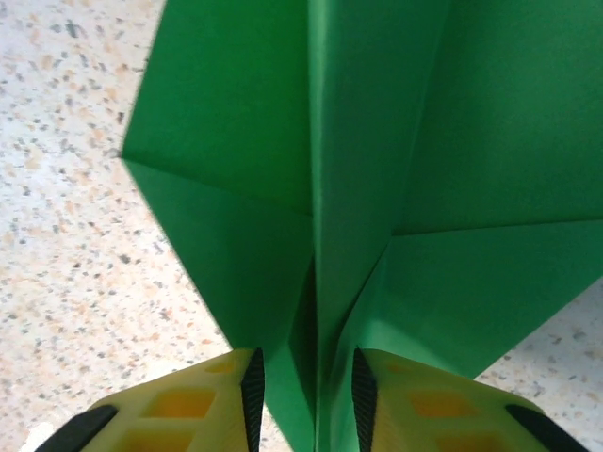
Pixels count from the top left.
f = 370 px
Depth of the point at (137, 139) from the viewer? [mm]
~70 mm

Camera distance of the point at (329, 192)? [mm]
~77 mm

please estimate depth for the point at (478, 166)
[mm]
~86 mm

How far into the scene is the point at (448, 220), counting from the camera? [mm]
~91 mm

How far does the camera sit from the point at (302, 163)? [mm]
~83 mm

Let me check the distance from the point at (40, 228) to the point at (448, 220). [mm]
~143 mm

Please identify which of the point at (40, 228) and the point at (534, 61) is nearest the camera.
The point at (534, 61)

